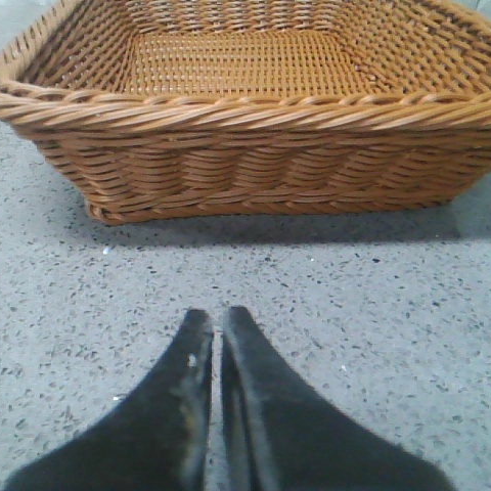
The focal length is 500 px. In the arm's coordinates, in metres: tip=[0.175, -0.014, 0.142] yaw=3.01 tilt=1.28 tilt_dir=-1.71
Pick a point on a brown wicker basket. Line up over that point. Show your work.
Brown wicker basket: pixel (177, 107)
Where the gripper would land: (206, 459)
Error right in the picture ≈ -0.013 m
Error up in the picture ≈ 0.086 m
Picture right, in the arm's axes = (cos(yaw), sin(yaw)) = (cos(3.01), sin(3.01)) = (-0.991, 0.131)
Picture up, in the arm's axes = (-sin(yaw), cos(yaw)) = (-0.131, -0.991)
Move = error right × picture right + error up × picture up = -0.013 × (-0.991, 0.131) + 0.086 × (-0.131, -0.991) = (0.002, -0.087) m
Goal = tip + move = (0.175, -0.014) + (0.002, -0.087) = (0.177, -0.101) m
Distance to move = √(0.002² + (-0.087)²) = 0.087 m
Lined up to begin with (within 0.02 m)? 0.087 ≥ 0.02, so no
